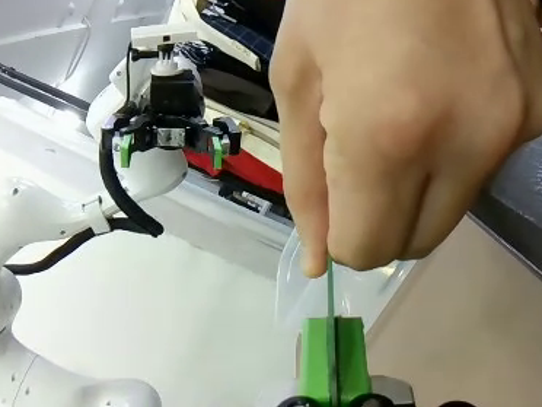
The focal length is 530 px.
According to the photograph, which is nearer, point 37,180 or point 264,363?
point 37,180

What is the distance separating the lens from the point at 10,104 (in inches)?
83.80

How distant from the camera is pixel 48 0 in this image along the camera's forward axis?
3093 millimetres

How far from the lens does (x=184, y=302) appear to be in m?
1.931

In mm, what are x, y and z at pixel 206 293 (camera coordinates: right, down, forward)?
(-244, 334, 1931)

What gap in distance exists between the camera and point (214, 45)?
5.712 feet

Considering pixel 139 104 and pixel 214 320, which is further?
pixel 214 320

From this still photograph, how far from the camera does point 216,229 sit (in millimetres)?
2078

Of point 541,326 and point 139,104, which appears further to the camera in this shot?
point 139,104

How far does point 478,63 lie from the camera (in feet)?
0.531

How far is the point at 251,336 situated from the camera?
197.0 centimetres

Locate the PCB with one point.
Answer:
(331, 292)

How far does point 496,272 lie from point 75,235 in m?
0.626

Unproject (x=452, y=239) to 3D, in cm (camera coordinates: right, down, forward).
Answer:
(18.7, 3.8, 52.0)

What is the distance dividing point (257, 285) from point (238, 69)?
2.564 feet

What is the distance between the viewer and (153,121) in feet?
1.915

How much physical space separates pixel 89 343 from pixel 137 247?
0.463 metres

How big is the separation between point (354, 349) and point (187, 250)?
1799 mm
